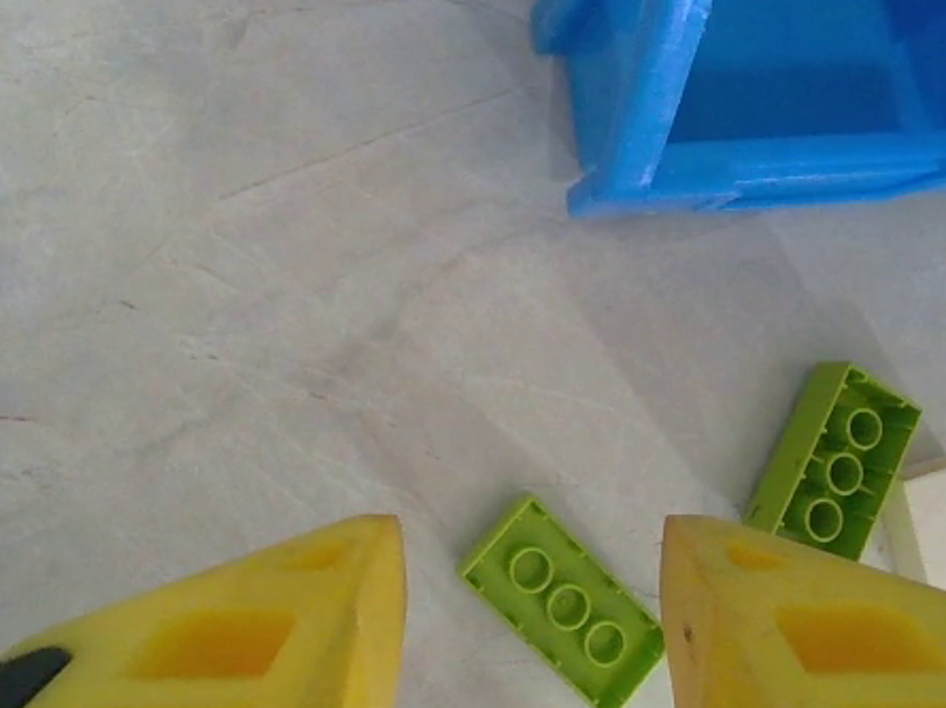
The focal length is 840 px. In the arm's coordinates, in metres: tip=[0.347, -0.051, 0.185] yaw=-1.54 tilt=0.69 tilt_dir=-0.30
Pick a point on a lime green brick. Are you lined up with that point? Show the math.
Lime green brick: at (530, 570)
Spot straight below the gripper: (390, 465)
Offset right in the image ≈ 0.041 m
Offset up in the image ≈ -0.031 m
Image right, in the arm's axes = (cos(yaw), sin(yaw)) = (cos(-1.54), sin(-1.54)) = (0.031, -1.000)
Image up, in the arm's axes = (-sin(yaw), cos(yaw)) = (1.000, 0.031)
Move = offset right × image right + offset up × image up = 0.041 × (0.031, -1.000) + (-0.031) × (1.000, 0.031) = (-0.030, -0.042) m
Target = tip + move = (0.347, -0.051) + (-0.030, -0.042) = (0.317, -0.093) m
Distance to move = √((-0.030)² + (-0.042)²) = 0.052 m
Lined up (within 0.02 m)? 0.052 ≥ 0.02, so no
